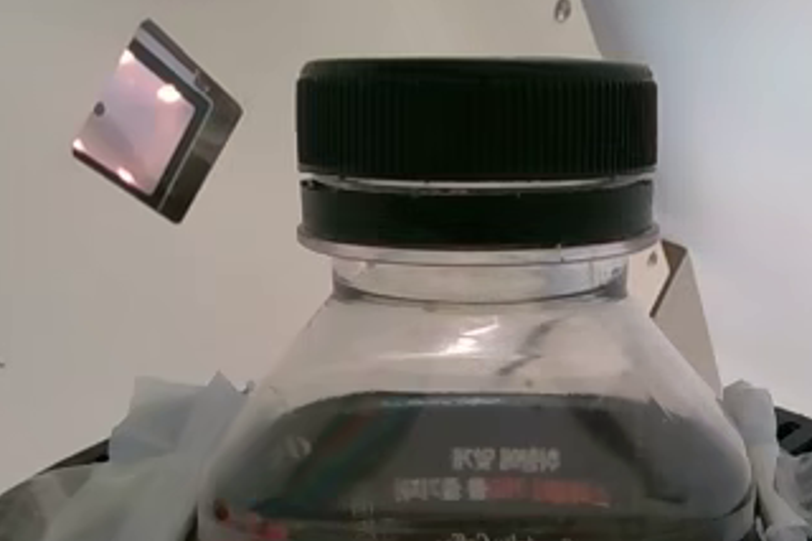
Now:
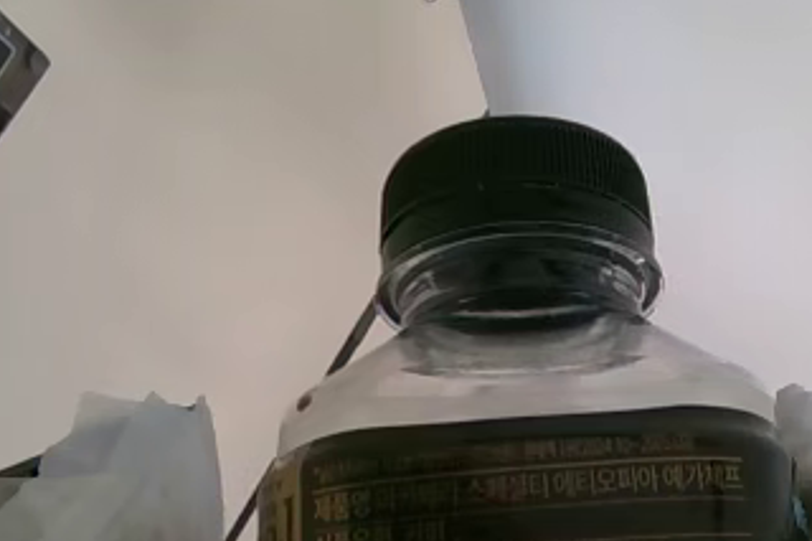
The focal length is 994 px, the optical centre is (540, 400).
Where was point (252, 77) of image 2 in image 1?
hidden
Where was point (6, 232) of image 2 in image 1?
[211, 264]
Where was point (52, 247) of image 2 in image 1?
[248, 276]
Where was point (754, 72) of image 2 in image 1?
out of view
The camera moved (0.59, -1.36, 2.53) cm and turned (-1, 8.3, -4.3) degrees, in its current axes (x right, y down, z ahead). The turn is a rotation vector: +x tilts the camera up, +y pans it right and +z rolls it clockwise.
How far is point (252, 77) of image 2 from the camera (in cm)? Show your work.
Match in image 1: hidden, so can't triangulate
Depth ≈ 44.1 cm
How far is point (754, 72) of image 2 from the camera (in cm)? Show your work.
Match in image 1: out of view, so can't triangulate
Depth ≈ 54.9 cm
